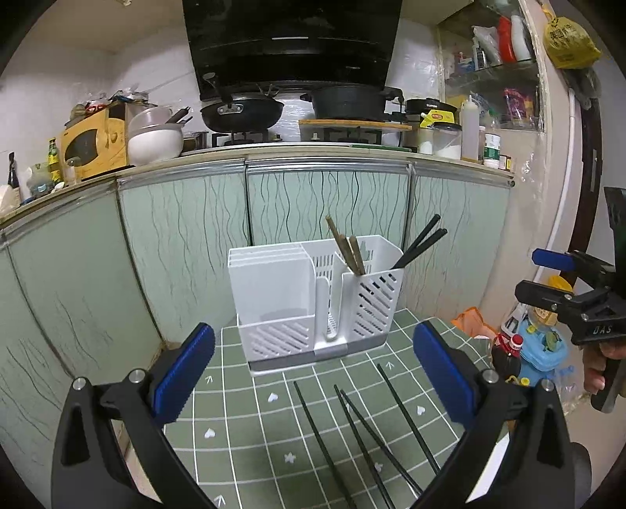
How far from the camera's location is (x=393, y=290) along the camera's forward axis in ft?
1.122

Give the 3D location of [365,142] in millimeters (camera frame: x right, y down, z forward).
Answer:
(201, -451, 840)

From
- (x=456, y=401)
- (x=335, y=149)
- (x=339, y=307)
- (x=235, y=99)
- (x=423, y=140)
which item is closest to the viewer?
(x=456, y=401)

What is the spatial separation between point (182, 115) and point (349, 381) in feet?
2.567

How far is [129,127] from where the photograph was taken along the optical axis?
19.63 inches

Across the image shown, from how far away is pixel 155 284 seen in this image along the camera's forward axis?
0.711m

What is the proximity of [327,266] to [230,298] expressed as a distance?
48.6cm

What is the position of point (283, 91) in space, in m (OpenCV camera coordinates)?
(-0.143, -0.808, 0.950)

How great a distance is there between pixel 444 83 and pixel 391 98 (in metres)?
0.558

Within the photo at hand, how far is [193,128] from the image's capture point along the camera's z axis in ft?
3.238

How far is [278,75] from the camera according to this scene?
34.16 inches

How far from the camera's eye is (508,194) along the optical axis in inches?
24.85

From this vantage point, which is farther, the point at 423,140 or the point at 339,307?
the point at 423,140

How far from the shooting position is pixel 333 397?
30.9 cm

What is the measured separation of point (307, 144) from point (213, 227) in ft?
1.163

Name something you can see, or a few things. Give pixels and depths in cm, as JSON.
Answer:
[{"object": "white utensil caddy", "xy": [315, 304], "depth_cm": 31.6}, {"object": "green grid-patterned mat", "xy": [250, 435], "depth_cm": 24.7}, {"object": "pale green cabinet doors", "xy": [184, 250], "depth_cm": 66.7}]

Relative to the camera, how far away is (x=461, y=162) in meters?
0.588

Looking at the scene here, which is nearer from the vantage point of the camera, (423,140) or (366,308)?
(366,308)
